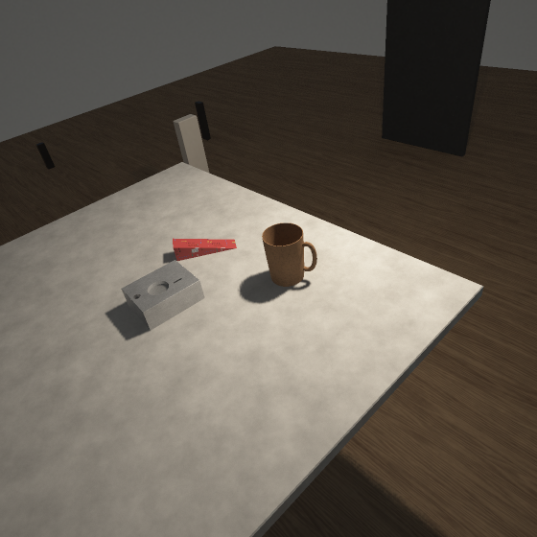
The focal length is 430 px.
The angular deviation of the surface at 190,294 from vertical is 0°.
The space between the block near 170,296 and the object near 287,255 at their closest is 0.15 m.
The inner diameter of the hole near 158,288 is 0.05 m.
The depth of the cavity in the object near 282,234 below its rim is 0.11 m.
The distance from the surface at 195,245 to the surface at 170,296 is 0.21 m.
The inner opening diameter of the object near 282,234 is 0.08 m.
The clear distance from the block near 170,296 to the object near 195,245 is 0.07 m.
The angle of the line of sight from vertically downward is 52°.
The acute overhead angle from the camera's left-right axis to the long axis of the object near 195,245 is 11°.
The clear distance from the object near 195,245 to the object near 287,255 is 0.14 m.
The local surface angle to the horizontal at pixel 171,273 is 0°.
